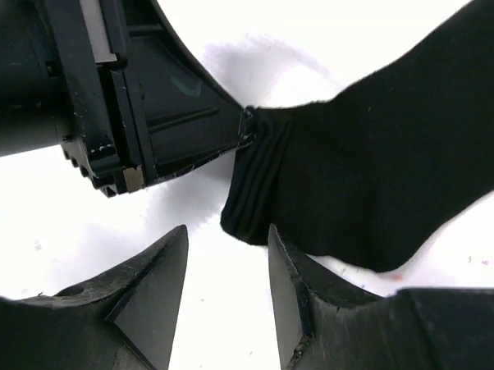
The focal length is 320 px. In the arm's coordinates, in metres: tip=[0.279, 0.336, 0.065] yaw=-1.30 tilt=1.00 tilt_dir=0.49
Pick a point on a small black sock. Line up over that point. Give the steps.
Small black sock: at (358, 174)
Spot straight below the gripper: (255, 232)
Error right in the picture ≈ 0.059 m
Error up in the picture ≈ 0.032 m
Picture right, in the arm's axes = (cos(yaw), sin(yaw)) = (cos(-1.30), sin(-1.30)) = (0.267, -0.964)
Picture up, in the arm's axes = (-sin(yaw), cos(yaw)) = (0.964, 0.267)
Move = error right · picture right + error up · picture up = 0.059 · (0.267, -0.964) + 0.032 · (0.964, 0.267) = (0.047, -0.048) m
Target = tip + move = (0.279, 0.336) + (0.047, -0.048) = (0.326, 0.288) m
Distance to move = √(0.047² + (-0.048)²) = 0.067 m
Lined up to begin with (within 0.02 m)? 0.067 ≥ 0.02, so no
